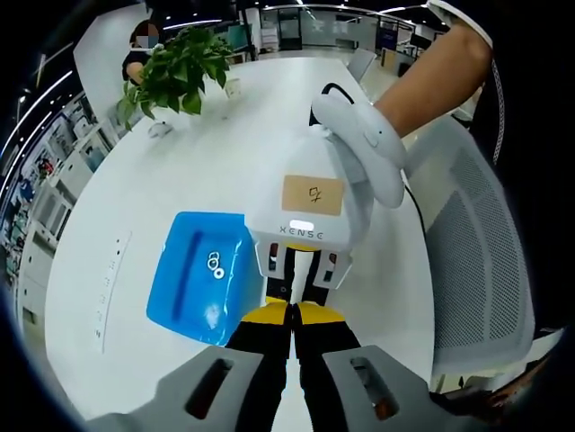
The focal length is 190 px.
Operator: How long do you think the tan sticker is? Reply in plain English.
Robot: Taking its longest dimension, the tan sticker measures about 2.5cm.
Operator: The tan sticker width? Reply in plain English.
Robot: Width-wise, the tan sticker comes in at 1.5cm.
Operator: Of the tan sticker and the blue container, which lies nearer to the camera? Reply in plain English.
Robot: The tan sticker and the blue container differ in depth, and the closer of them is the tan sticker.
